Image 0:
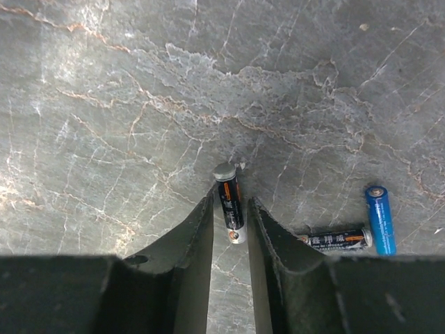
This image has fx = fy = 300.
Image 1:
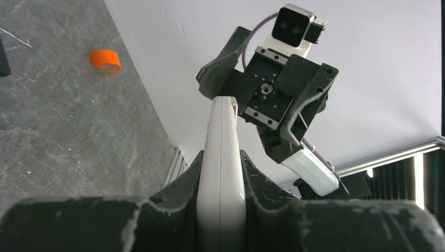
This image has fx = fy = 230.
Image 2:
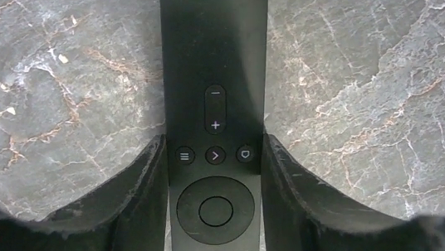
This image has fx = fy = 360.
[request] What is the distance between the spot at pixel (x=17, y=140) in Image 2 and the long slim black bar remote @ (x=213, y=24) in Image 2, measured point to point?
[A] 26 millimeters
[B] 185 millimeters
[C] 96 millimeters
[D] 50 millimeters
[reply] [C] 96 millimeters
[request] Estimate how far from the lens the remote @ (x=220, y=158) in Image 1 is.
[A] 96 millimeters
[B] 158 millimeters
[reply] [A] 96 millimeters
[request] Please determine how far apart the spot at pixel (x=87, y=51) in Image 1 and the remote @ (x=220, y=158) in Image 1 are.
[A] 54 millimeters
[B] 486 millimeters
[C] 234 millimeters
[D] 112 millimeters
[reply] [B] 486 millimeters
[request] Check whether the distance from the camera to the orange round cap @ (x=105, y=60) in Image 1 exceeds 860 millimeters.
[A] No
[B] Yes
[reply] [A] No
